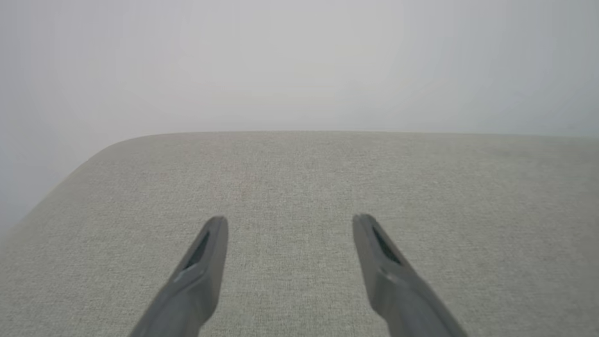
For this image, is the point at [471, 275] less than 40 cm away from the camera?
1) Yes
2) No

1)

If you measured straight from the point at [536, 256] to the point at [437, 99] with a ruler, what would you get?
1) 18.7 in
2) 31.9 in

1)

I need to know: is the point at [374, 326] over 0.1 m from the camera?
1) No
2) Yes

2)

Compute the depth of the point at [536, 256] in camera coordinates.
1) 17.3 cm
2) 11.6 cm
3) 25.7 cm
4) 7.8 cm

3)

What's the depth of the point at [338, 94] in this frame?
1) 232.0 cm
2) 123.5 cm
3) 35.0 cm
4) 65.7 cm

4)

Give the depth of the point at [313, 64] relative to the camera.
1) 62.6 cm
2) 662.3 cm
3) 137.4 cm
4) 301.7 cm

1)

